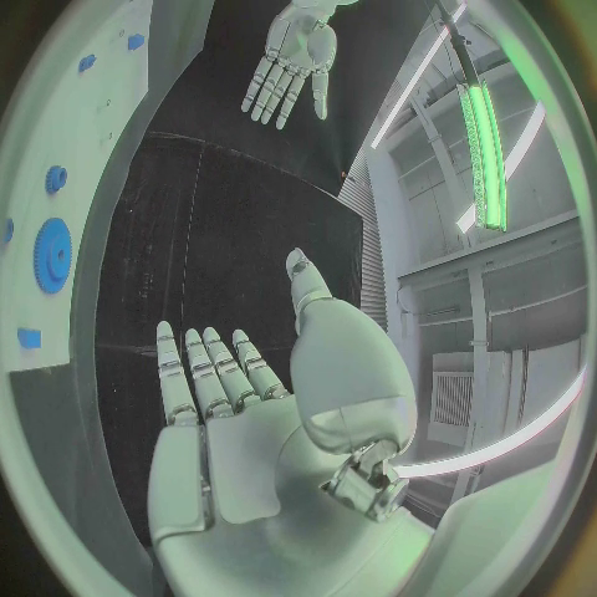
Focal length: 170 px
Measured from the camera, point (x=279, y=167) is 889 mm away.
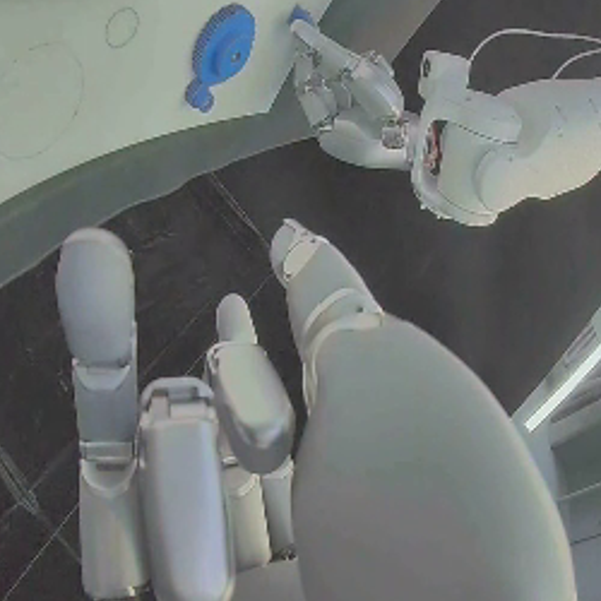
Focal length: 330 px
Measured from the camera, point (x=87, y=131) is 197 mm away.
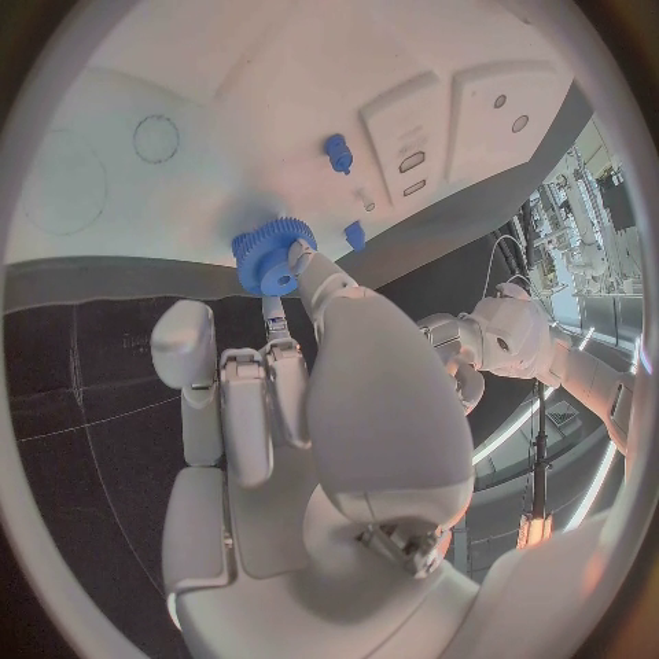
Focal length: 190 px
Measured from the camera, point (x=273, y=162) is 95 mm away.
